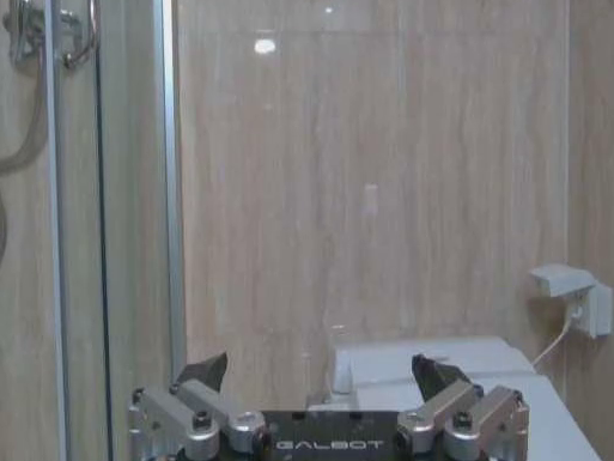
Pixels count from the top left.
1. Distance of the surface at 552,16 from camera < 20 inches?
no
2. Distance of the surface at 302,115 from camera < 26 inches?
no
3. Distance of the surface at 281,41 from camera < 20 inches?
no
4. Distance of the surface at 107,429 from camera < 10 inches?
no
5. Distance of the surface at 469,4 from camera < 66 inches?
yes
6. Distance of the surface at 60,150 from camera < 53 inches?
yes
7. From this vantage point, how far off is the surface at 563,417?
27.1 inches
